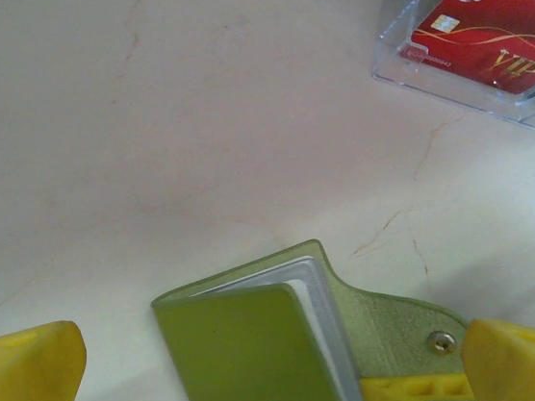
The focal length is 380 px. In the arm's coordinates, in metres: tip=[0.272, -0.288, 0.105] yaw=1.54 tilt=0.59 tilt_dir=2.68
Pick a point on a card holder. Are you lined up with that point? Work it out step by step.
Card holder: pixel (246, 359)
Where the gripper would land: (240, 308)
Error right in the picture ≈ 0.004 m
Error up in the picture ≈ -0.020 m
Picture right, in the arm's axes = (cos(yaw), sin(yaw)) = (cos(1.54), sin(1.54)) = (0.031, 1.000)
Picture up, in the arm's axes = (-sin(yaw), cos(yaw)) = (-1.000, 0.031)
Move = error right × picture right + error up × picture up = 0.004 × (0.031, 1.000) + (-0.020) × (-1.000, 0.031) = (0.020, 0.003) m
Target = tip + move = (0.272, -0.288) + (0.020, 0.003) = (0.292, -0.285) m
Distance to move = √(0.020² + 0.003²) = 0.02022 m
Lined up (within 0.02 m)? 0.02022 ≥ 0.02, so no
